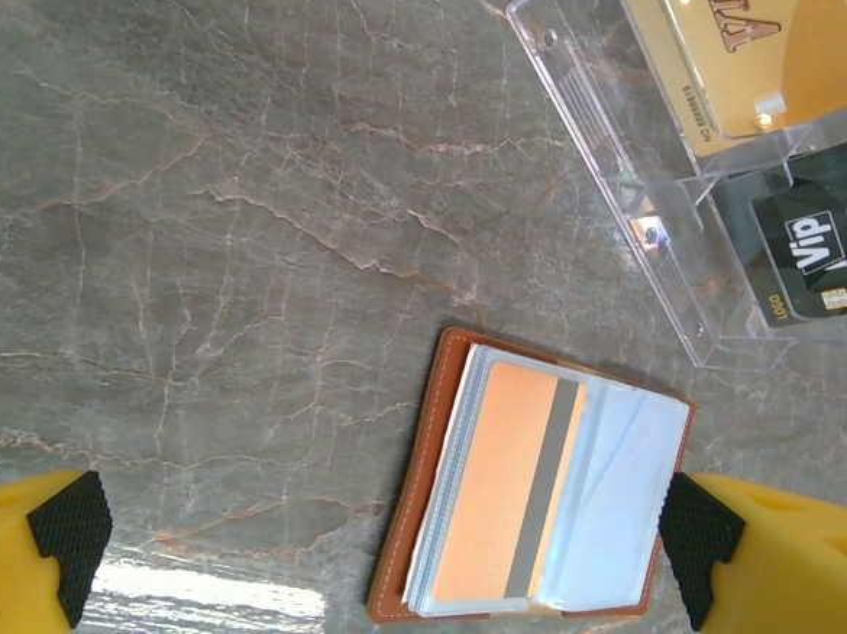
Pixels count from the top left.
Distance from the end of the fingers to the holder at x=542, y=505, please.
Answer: The fingertips are 15.0 cm from the holder at x=542, y=505.
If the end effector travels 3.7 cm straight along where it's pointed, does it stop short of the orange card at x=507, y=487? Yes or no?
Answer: Yes.
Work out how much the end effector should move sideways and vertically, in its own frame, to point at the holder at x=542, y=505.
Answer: To line the gripper up with the holder at x=542, y=505 in its own frame, it should move 6.2 cm to the right and 10.0 cm down.
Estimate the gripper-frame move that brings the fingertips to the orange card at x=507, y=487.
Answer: The hand-frame displacement from the fingertips to the orange card at x=507, y=487 is 4.6 cm to the right, 8.6 cm down and 8.8 cm forward.
